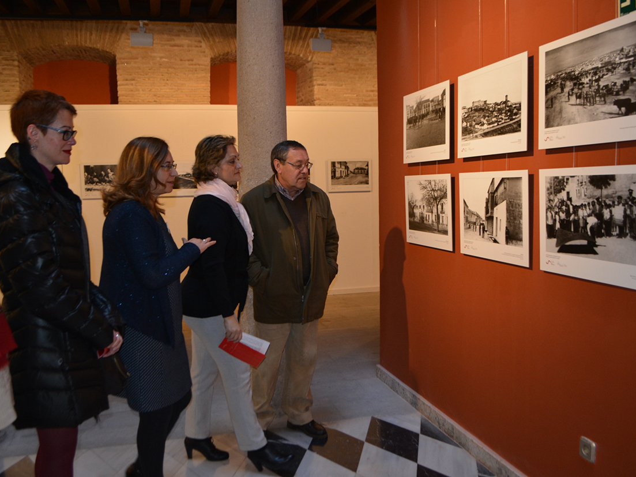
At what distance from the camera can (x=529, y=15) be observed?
2402mm

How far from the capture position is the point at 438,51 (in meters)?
3.15

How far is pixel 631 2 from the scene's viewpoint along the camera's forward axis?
1883 mm

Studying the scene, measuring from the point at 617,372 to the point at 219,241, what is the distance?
1834mm

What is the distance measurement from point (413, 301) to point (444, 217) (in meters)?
0.77

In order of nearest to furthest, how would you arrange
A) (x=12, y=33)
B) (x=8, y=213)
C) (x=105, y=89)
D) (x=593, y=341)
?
(x=8, y=213)
(x=593, y=341)
(x=12, y=33)
(x=105, y=89)

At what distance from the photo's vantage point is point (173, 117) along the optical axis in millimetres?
7520

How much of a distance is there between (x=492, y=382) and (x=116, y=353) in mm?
2010

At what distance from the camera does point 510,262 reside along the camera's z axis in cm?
258

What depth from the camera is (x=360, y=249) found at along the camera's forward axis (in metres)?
8.28

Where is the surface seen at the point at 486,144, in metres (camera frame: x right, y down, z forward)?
(0.93, -0.52, 2.70)

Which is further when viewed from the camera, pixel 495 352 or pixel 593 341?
pixel 495 352

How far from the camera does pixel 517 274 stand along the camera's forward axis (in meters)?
2.56

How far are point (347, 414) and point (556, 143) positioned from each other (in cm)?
231

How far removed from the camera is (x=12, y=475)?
2.85 meters

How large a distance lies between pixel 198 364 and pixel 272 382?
1.80ft

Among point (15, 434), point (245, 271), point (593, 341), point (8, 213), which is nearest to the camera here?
point (8, 213)

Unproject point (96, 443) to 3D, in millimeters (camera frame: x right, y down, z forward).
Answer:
(-1422, 1316, 3204)

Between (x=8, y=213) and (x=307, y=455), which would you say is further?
(x=307, y=455)

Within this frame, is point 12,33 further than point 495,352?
Yes

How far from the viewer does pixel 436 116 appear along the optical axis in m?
3.16

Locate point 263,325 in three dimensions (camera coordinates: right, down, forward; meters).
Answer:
(-0.33, 0.53, 3.03)

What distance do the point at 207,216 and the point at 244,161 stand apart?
138cm
